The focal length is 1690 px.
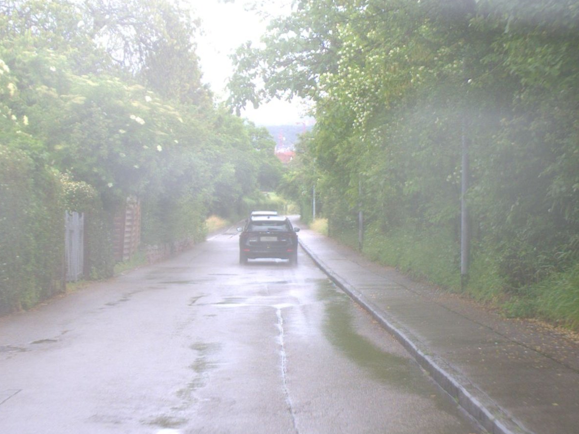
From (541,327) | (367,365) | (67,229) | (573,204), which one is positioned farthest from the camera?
(67,229)

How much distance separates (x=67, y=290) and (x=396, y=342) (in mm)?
11594

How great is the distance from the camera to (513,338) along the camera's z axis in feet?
56.7

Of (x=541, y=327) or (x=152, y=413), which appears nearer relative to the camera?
(x=152, y=413)

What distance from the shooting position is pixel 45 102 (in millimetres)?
41175

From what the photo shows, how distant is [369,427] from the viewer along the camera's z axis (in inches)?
460

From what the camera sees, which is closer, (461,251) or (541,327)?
(541,327)

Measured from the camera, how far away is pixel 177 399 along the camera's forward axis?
13468 millimetres

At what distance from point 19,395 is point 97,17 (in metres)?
37.4

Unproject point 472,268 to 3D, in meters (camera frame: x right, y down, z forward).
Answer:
(3.13, 0.88, 28.80)

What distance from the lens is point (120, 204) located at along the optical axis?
37833 mm

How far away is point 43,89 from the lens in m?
38.7

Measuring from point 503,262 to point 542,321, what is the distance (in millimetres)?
7282

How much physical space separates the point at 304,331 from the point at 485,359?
5942 mm

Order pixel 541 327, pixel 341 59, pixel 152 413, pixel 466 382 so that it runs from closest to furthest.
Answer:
pixel 152 413, pixel 466 382, pixel 541 327, pixel 341 59

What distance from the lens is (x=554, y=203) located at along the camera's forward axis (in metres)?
21.0

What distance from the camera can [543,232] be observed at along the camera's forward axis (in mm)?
20862

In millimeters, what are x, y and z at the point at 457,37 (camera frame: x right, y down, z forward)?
(2344, -2484, 23564)

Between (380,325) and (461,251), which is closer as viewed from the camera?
(380,325)

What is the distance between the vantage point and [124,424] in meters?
11.9

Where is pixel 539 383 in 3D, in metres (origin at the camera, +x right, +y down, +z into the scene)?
(1.91, 1.26, 12.89)

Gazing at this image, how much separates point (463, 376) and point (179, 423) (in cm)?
293

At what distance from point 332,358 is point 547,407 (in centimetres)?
563
